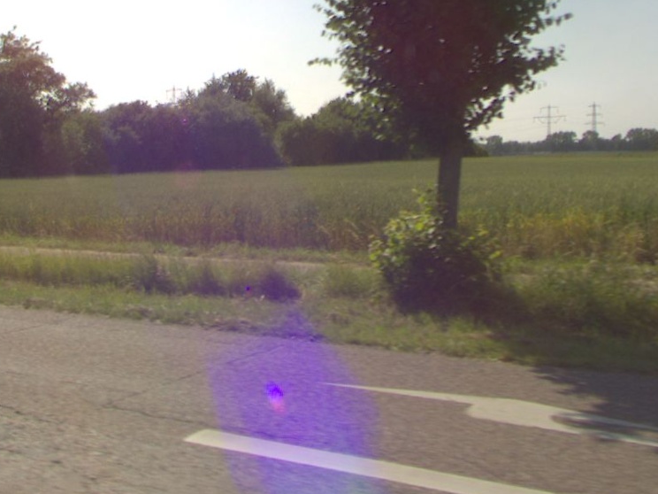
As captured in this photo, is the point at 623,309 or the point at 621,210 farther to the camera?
the point at 621,210

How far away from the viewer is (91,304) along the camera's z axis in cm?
975

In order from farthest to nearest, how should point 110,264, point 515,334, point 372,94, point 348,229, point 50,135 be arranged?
point 50,135 → point 348,229 → point 110,264 → point 372,94 → point 515,334

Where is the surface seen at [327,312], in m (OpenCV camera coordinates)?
(-0.04, 0.69, 9.82)

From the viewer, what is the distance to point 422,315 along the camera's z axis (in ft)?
32.0

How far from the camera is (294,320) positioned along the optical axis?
9.46 m

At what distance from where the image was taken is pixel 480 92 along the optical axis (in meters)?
9.72

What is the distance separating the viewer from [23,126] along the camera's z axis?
5571cm

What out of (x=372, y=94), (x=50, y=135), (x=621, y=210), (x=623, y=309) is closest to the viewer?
(x=623, y=309)

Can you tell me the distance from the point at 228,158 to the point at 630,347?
69.0m

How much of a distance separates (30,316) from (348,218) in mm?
8742

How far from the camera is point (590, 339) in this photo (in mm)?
9044

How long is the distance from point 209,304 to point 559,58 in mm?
4816

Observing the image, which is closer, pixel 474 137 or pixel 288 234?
pixel 474 137

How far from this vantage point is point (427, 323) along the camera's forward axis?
927 centimetres

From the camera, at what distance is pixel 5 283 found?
41.5 ft

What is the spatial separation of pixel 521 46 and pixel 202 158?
64.7 m

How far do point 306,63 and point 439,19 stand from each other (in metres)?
1.63

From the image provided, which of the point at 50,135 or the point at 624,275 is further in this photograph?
the point at 50,135

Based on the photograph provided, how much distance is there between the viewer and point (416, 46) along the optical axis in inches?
397

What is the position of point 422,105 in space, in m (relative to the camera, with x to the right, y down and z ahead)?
(1.02, -1.52, 9.81)

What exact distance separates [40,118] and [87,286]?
171ft

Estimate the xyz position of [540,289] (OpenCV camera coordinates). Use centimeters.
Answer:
(222, 42, 980)
